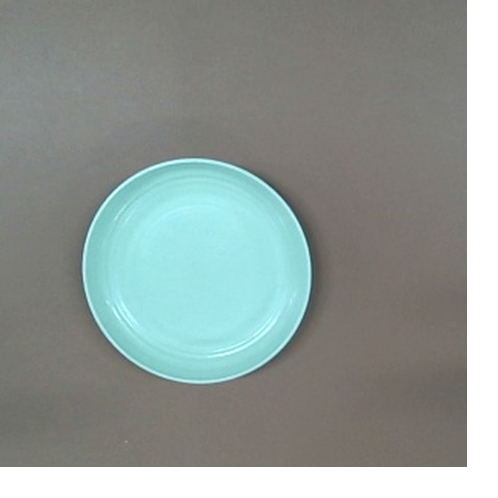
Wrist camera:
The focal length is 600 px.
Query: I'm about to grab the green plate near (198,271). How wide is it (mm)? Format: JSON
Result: {"answer_mm": 201}
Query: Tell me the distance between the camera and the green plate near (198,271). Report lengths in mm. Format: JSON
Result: {"answer_mm": 535}
